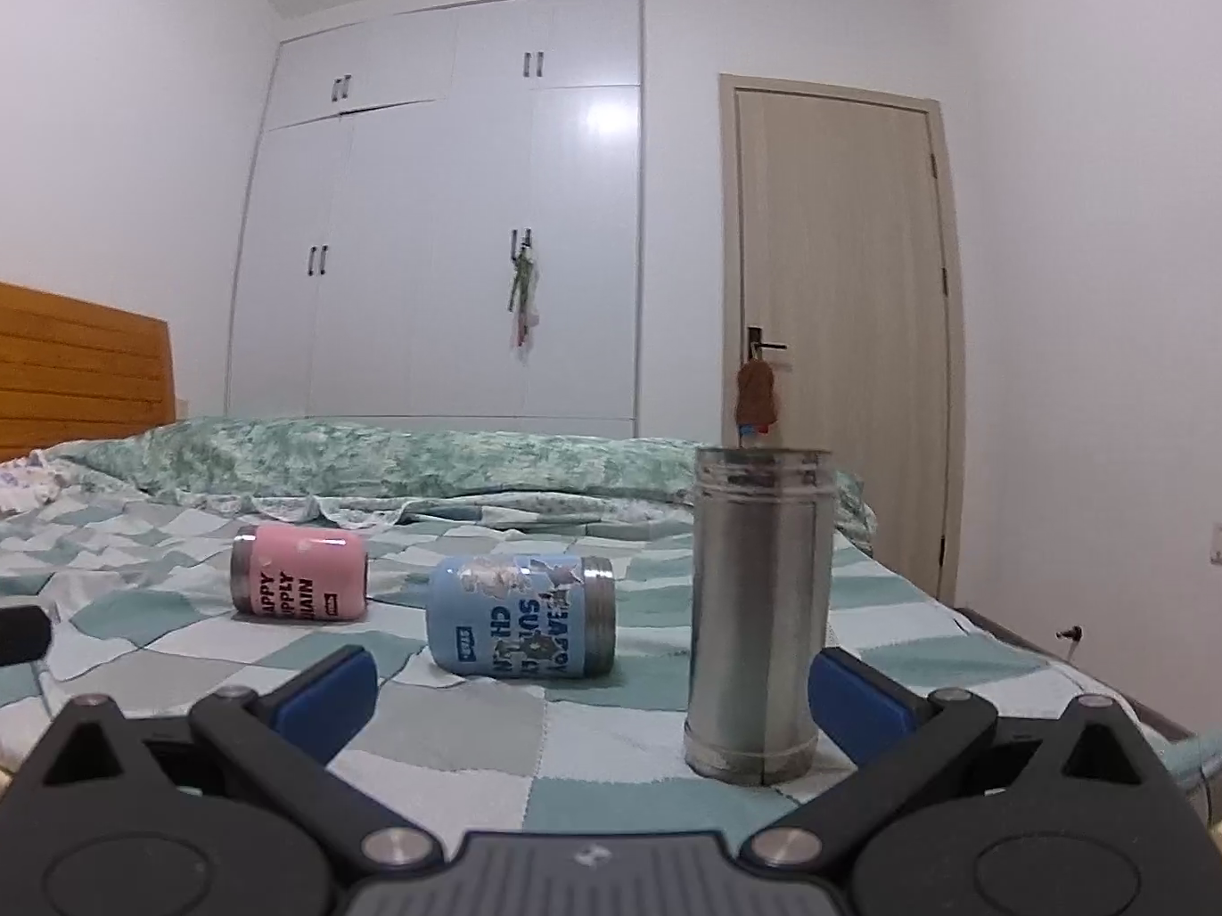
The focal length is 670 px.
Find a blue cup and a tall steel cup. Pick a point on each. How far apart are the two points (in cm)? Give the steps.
Blue cup: pixel (520, 613), depth ≈ 38.9 cm
Tall steel cup: pixel (758, 613), depth ≈ 26.3 cm
Offset in the image plane ≈ 11.4 cm
Depth offset = 38.9 − 26.3 = 12.6 cm
Total distance = √(offset in the image plane² + depth offset²) = √(11.4² + 12.6²) = 17.0 cm
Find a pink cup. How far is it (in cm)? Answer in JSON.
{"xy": [299, 573], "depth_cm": 50.4}
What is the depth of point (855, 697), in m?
0.109
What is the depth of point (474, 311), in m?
2.346
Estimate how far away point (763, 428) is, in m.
2.234
